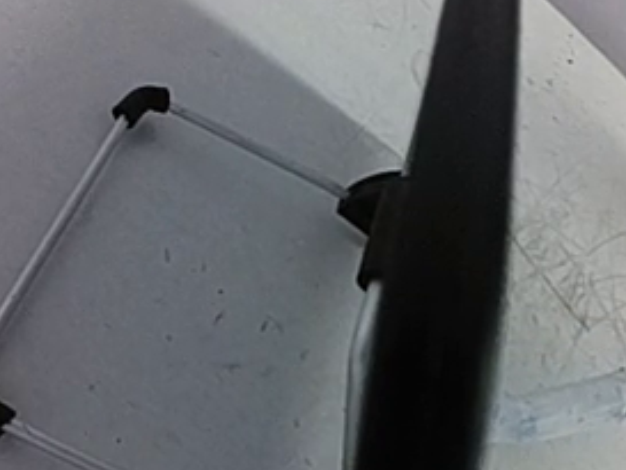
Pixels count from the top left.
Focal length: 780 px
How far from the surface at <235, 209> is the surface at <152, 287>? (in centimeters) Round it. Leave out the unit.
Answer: 6
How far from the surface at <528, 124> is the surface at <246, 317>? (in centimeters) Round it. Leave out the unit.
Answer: 28
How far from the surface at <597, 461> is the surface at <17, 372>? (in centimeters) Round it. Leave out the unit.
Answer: 26
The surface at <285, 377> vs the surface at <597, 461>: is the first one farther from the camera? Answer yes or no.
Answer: No
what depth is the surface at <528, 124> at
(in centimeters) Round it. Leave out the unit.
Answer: 50
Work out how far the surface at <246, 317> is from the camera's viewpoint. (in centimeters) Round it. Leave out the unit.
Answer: 30
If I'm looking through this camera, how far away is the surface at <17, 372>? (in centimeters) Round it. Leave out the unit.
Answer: 24
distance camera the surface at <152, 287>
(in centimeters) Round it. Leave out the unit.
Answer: 28
